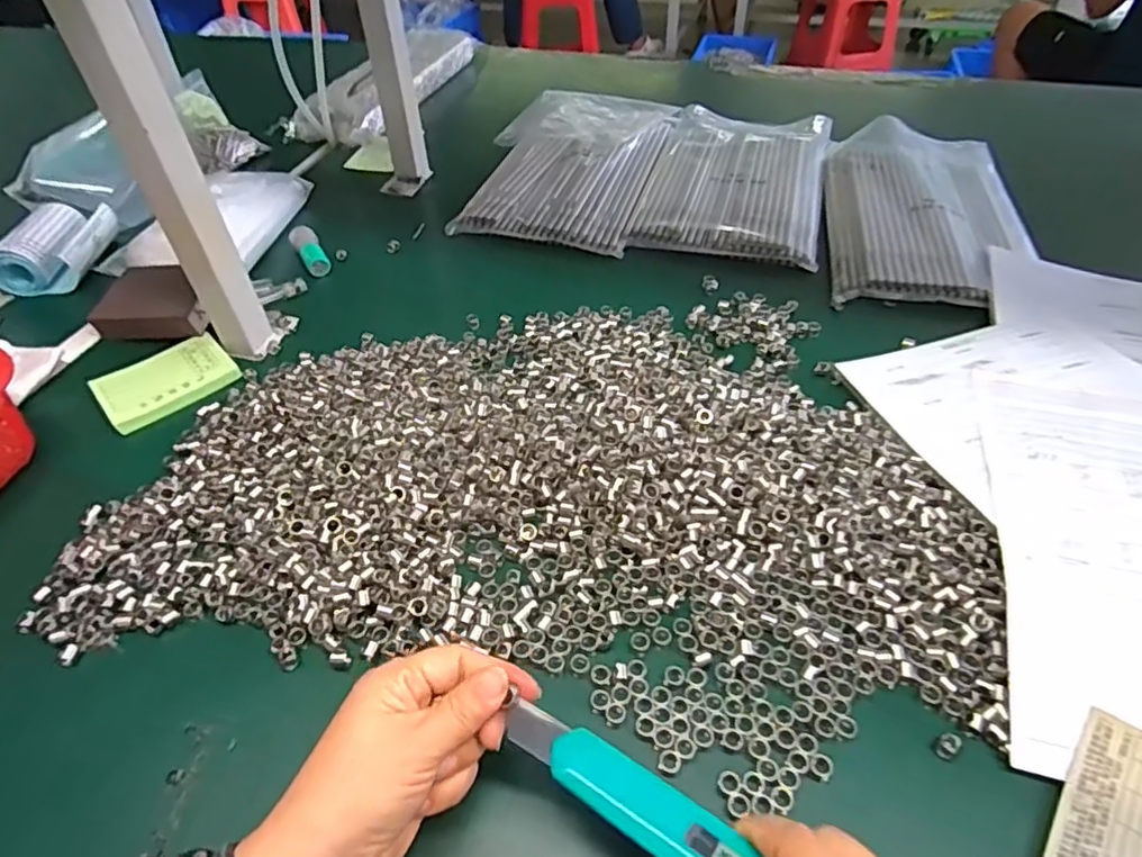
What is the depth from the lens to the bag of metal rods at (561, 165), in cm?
77.2
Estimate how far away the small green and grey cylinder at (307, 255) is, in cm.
66.0
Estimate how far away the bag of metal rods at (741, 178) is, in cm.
76.3
